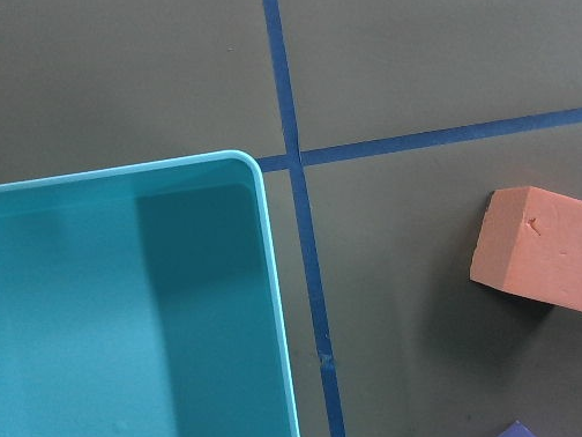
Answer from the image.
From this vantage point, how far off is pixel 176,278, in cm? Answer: Somewhere near 35.5 cm.
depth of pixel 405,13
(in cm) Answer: Approximately 35.5 cm.
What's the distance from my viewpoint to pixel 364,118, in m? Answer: About 0.356 m.
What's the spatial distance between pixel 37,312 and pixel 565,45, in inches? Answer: Roughly 15.4 in in a straight line.
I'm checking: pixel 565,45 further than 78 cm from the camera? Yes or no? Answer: no
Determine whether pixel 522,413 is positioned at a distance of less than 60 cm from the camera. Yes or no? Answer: yes
